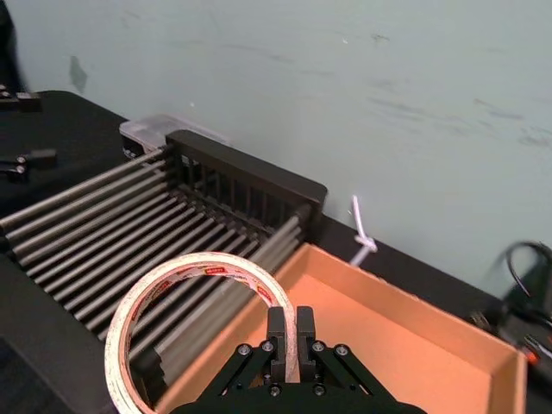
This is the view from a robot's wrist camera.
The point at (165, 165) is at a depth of 0.420 metres.
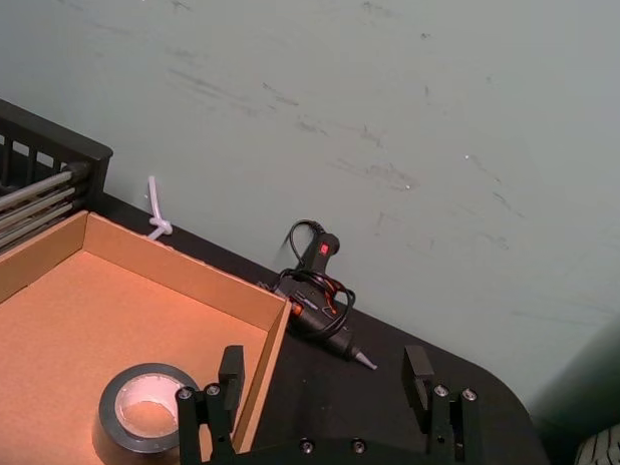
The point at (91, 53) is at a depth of 0.408 metres.
